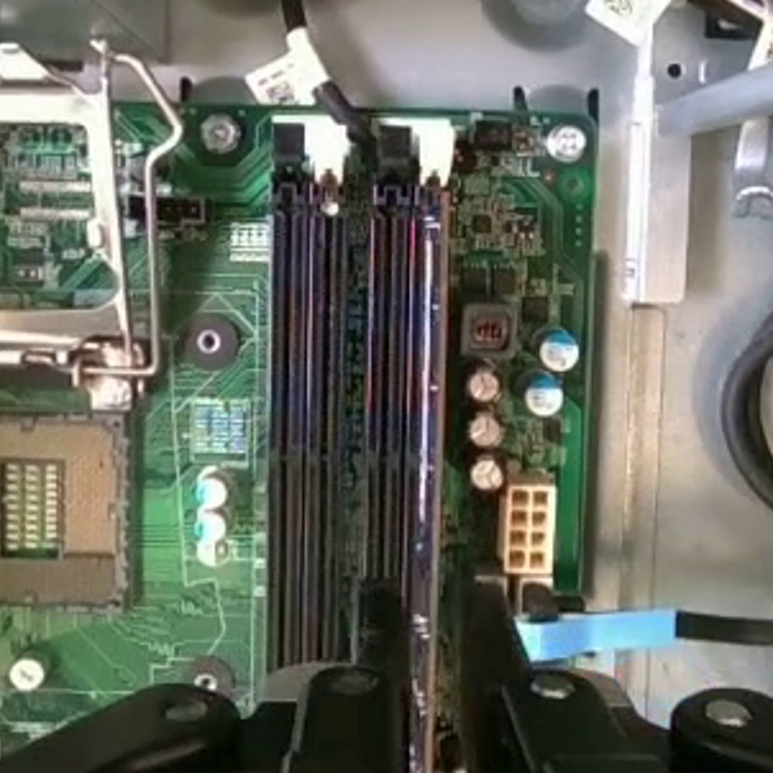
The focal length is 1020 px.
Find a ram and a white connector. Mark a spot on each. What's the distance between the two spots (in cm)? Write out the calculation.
Ram: at (428, 441), depth ≈ 20.0 cm
White connector: at (523, 525), depth ≈ 20.7 cm
Gap in the image plane ≈ 2.7 cm
Depth gap = 20.7 − 20.0 = 0.7 cm
Distance = √(gap in the image plane² + depth gap²) = √(2.7² + 0.7²) = 2.8 cm
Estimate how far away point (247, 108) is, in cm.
21.0
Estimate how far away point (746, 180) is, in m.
0.21
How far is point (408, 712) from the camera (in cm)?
11.2
